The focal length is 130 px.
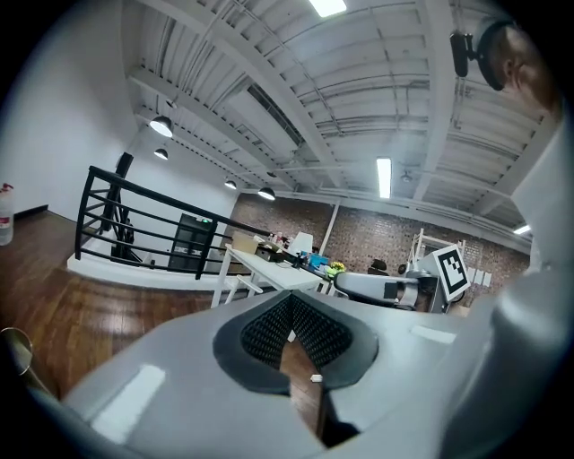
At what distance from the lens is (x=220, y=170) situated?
599.7 cm

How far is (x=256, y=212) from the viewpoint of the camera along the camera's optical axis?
6.17 m

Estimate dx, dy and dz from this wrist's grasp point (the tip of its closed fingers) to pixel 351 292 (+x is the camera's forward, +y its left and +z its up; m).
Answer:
(0.028, -0.065, -0.024)

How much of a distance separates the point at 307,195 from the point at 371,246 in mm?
2635

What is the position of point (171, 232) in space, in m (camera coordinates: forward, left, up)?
(5.081, 5.270, -0.317)

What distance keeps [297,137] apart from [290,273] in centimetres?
250.1

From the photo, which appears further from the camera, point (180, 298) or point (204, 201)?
point (204, 201)

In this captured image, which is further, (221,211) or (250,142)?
(221,211)

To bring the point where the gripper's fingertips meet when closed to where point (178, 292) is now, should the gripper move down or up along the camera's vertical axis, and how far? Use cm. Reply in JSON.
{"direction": "down", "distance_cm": 72.1}

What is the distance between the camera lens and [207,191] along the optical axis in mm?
5781

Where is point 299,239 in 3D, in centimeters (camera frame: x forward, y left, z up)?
(137.6, -12.1, -14.4)

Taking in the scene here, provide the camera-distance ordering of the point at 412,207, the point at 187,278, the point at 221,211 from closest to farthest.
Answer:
the point at 187,278 → the point at 412,207 → the point at 221,211

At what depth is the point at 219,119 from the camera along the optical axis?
2.46 metres

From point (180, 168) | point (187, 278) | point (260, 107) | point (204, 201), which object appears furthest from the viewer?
point (204, 201)

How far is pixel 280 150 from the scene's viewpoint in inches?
106.17

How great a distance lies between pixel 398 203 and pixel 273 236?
319.1 cm

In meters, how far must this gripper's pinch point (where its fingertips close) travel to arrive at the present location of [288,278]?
0.89

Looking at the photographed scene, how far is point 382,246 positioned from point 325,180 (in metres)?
2.48

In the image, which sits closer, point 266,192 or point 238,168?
point 266,192

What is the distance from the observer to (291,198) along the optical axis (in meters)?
5.11

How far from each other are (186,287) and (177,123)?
4.77 m

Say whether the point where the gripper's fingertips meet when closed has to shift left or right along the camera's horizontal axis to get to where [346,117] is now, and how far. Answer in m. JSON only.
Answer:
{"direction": "right", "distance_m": 0.923}

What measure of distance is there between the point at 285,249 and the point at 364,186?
3.14m

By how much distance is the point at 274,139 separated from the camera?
238.7 cm

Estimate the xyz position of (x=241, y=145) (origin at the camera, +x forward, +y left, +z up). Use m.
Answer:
(3.092, 1.171, 2.063)

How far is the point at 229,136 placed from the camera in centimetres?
278.2

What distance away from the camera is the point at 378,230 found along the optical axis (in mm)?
3108
